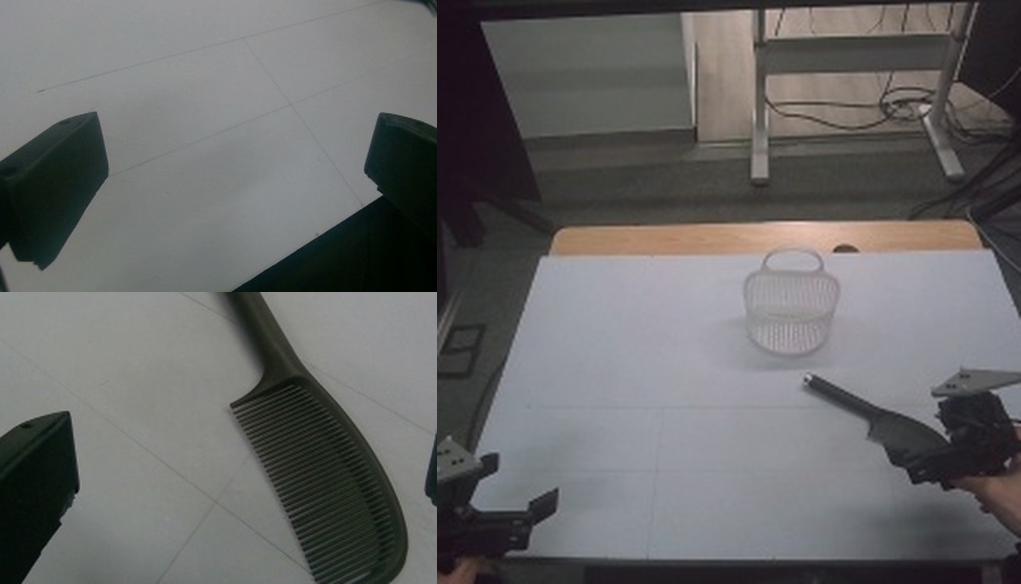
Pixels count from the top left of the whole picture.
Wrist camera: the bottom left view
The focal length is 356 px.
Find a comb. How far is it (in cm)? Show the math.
Location: (317, 455)
Edges: (244, 430), (324, 391)
Span in the image = √((324 - 244)² + (430 - 391)²) = 89 px
Real span ≈ 4.7 cm
Distance = focal length · real span / span in the image = 356 · 4.7 / 89 = 18.8 cm
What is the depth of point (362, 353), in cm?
20.3
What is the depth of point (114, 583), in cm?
17.0
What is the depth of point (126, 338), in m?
0.22
